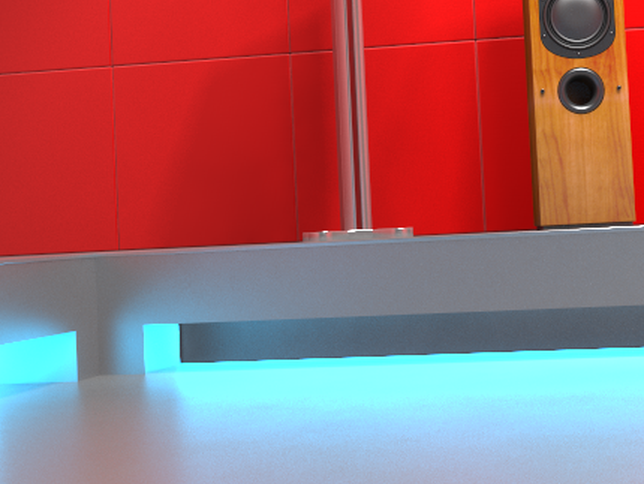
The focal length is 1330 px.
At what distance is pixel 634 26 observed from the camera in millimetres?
3290

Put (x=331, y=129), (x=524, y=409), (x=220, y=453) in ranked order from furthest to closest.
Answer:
(x=331, y=129) > (x=524, y=409) > (x=220, y=453)

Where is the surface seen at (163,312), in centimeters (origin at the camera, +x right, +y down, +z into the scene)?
(-32, 14, 279)

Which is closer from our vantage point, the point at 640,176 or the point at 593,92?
the point at 593,92

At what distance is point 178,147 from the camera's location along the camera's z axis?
11.9 ft

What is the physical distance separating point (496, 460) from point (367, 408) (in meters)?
0.54

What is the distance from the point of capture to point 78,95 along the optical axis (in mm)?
3695

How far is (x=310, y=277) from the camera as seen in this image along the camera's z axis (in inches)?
107

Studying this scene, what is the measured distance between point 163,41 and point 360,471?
230 cm

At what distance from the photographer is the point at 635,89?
3292 mm

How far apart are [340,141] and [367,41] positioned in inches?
22.8

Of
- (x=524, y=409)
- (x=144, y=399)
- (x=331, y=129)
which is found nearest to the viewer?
(x=524, y=409)

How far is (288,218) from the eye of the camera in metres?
3.54

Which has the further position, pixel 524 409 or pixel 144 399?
pixel 144 399

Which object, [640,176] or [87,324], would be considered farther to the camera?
[640,176]

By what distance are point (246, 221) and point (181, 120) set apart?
0.33 metres

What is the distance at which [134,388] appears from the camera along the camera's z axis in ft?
8.31

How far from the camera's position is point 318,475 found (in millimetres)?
1508

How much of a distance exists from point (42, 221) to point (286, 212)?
2.26ft

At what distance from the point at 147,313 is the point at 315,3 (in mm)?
1106

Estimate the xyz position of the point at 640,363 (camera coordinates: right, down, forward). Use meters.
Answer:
(0.59, 0.23, 2.43)

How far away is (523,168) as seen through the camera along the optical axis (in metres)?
3.37

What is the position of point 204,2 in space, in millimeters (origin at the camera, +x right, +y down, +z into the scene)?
(-315, -645, 3595)
